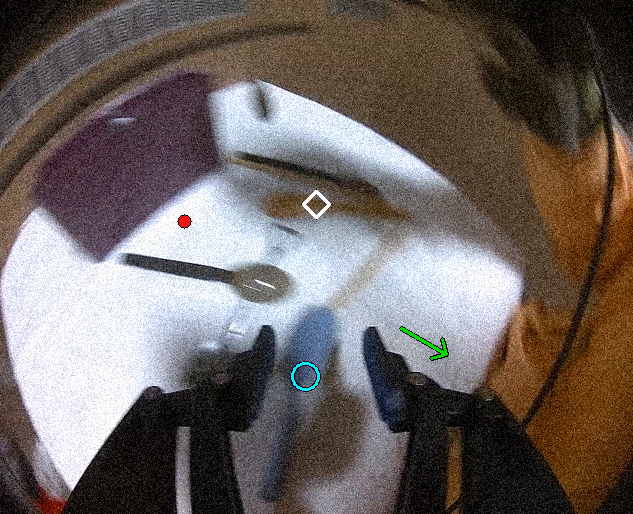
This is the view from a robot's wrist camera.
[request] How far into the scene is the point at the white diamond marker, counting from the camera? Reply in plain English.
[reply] Estimated at 8.8 inches.
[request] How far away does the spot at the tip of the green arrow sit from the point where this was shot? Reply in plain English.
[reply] The spot at the tip of the green arrow sits about 7.1 inches away.
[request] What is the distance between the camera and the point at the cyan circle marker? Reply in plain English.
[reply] It's 6.0 inches away.
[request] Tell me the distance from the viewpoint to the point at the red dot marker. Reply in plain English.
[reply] Close to 7.8 inches.
